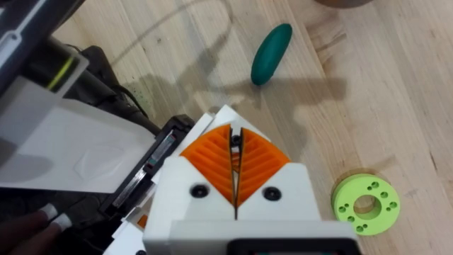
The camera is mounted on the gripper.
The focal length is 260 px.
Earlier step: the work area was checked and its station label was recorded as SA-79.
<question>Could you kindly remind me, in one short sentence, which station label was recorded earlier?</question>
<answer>The station label recorded was SA-79.</answer>
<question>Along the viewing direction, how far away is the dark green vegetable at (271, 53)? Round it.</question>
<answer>roughly 34 cm</answer>
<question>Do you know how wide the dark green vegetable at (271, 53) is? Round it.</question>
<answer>roughly 3 cm</answer>
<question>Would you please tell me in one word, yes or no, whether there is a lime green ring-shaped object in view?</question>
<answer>Yes</answer>
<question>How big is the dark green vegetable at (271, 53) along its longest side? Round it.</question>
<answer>roughly 9 cm</answer>
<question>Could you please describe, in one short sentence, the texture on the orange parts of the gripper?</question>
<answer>The orange parts have slanted parallel ridges.</answer>
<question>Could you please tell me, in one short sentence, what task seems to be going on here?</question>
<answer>A gripper seems to be positioned over a table to pick up an object.</answer>
